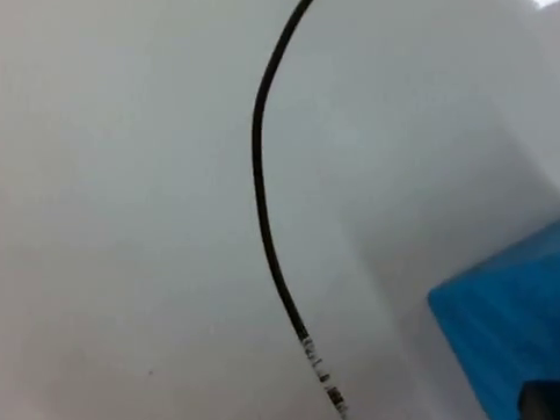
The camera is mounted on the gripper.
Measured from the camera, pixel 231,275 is 0.157 m away.
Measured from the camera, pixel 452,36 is 0.190 m away.
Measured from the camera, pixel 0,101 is 0.151 m away.
